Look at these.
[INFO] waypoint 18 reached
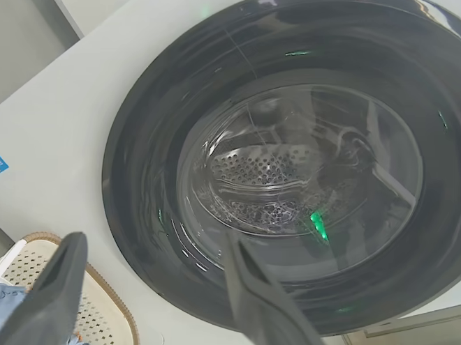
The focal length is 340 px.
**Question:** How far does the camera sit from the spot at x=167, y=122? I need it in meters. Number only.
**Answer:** 0.411

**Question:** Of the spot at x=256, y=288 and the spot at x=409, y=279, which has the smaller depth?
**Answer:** spot at x=256, y=288

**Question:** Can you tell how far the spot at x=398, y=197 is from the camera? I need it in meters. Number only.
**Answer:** 0.491

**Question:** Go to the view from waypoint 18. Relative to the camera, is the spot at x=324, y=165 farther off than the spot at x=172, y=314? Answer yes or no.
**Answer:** No

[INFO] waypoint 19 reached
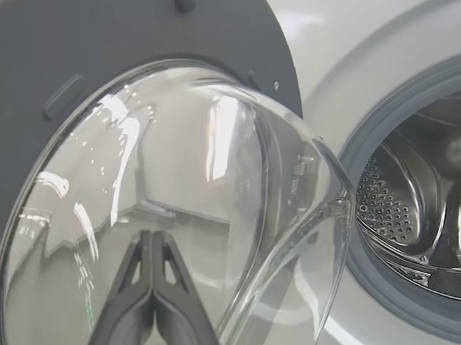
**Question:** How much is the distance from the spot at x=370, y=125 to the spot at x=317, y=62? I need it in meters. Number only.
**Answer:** 0.093

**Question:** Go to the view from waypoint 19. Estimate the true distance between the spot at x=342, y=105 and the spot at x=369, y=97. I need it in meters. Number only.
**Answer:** 0.030

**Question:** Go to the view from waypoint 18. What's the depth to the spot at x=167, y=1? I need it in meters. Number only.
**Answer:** 0.356

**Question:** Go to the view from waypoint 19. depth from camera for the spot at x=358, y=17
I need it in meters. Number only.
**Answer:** 0.405

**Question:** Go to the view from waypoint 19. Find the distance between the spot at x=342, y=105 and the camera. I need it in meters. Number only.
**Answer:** 0.454

